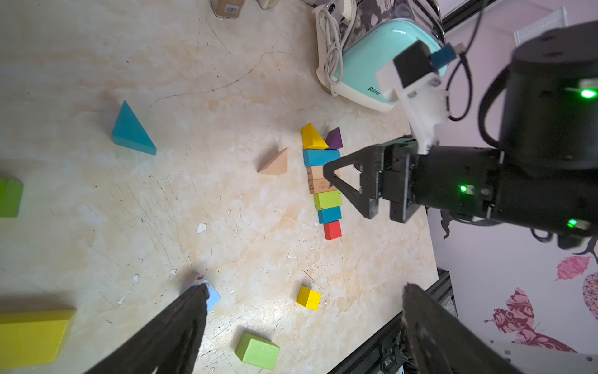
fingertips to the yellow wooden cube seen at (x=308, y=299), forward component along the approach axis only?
The yellow wooden cube seen at (x=308, y=299): 0.151 metres.
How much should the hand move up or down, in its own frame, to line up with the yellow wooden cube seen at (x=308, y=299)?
Go 0.218 metres down.
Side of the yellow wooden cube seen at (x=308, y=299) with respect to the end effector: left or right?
Right, that's it.
